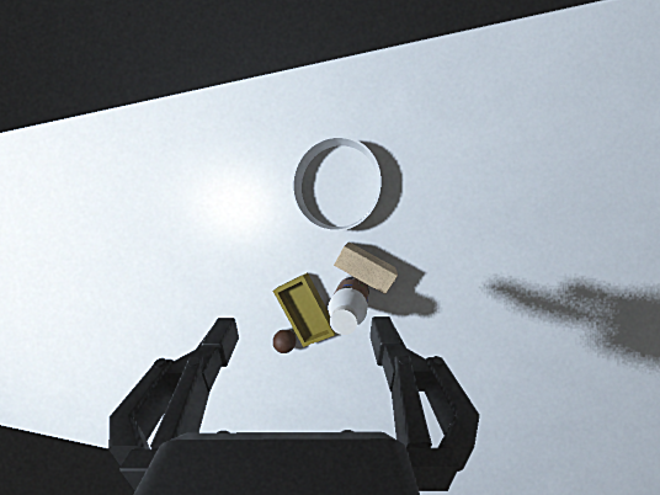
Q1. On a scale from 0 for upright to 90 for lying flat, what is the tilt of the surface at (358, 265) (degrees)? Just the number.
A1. 90

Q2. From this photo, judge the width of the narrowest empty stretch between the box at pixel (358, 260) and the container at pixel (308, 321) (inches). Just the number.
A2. 2.2

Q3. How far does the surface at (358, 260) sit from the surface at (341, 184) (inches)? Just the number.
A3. 4.5

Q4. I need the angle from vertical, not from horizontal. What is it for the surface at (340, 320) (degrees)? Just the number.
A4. 90

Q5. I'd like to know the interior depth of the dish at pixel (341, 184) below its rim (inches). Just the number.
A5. 1.2

